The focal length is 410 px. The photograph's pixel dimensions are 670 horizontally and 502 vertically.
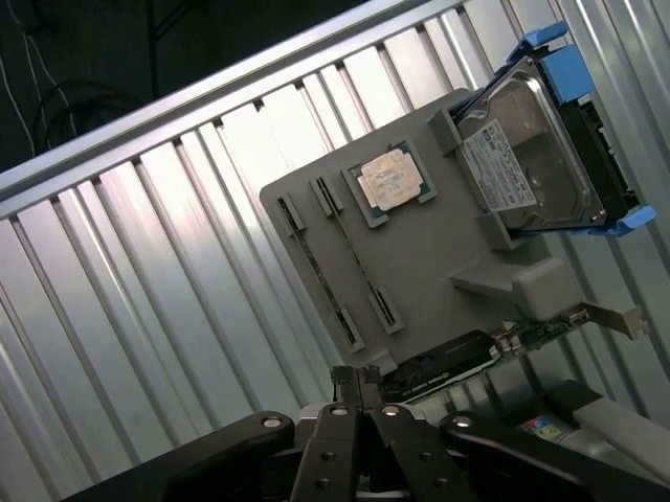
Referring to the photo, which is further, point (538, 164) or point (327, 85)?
point (327, 85)

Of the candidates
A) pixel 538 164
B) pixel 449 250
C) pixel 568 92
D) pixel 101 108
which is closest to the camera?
pixel 568 92

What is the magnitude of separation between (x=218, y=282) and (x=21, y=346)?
0.607 ft

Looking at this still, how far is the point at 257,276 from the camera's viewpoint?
0.366 metres

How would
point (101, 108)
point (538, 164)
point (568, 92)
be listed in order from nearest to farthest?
point (568, 92) → point (538, 164) → point (101, 108)

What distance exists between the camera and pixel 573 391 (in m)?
0.344

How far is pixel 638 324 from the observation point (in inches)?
9.76

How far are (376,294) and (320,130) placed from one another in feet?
0.503

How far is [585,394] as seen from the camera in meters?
0.334

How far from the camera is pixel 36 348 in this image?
0.363 metres

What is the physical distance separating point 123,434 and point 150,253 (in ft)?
0.538

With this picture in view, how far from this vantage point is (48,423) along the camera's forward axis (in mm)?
363

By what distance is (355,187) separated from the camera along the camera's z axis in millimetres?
348

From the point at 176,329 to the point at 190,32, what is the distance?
3.526 ft

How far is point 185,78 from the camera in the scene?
3.761ft

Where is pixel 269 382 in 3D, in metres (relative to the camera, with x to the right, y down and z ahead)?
(-0.057, 0.112, 0.367)

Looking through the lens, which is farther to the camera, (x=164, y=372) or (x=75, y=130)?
(x=75, y=130)

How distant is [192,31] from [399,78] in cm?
101.6

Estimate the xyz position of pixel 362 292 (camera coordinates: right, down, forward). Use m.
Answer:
(0.025, 0.031, 0.359)

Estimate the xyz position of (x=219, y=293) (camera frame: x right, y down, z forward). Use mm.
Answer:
(-101, 33, 365)

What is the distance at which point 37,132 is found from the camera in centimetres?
119.0

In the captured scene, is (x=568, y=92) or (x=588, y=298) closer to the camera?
(x=568, y=92)

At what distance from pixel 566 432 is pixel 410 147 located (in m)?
0.262
